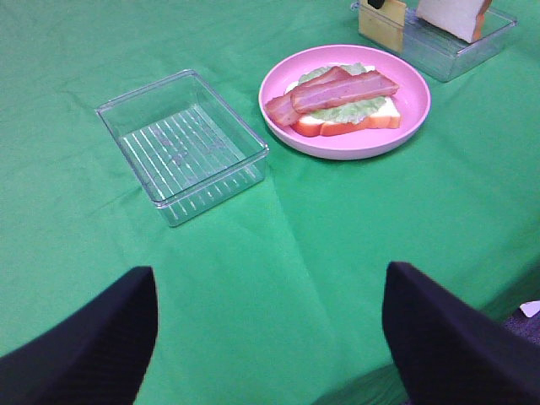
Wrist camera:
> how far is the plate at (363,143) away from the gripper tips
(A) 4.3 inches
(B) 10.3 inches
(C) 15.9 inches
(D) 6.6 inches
C
